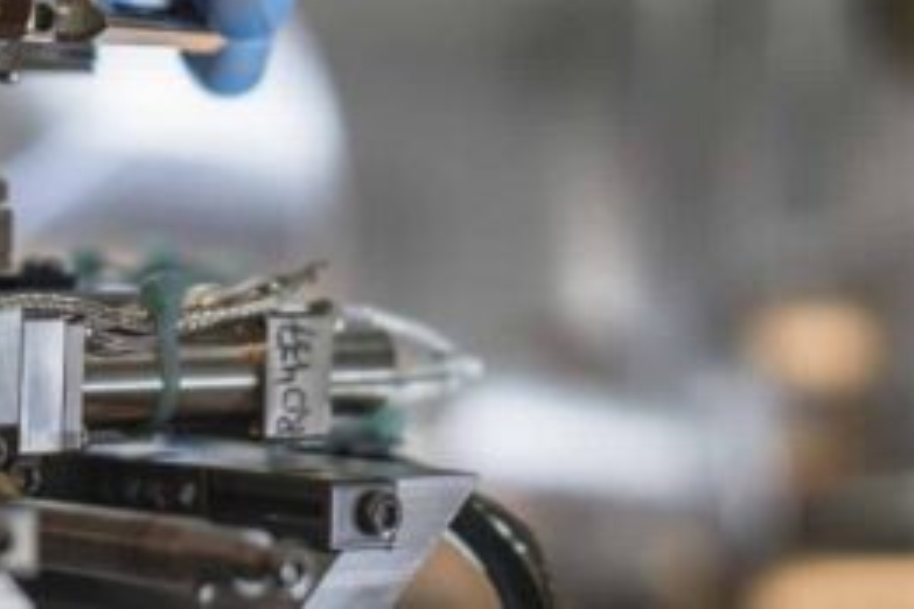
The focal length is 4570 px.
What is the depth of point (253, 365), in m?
0.623
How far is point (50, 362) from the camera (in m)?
0.592
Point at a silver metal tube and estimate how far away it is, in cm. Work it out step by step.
Pixel: (229, 379)
Edges: (85, 393), (397, 365)
Apparent span = √((397 − 85)² + (393 − 365)²) = 313 px
Physical span ≈ 4.3 cm
Depth = focal length × physical span ÷ apparent span = 4570 × 4.3 ÷ 313 = 62.8 cm
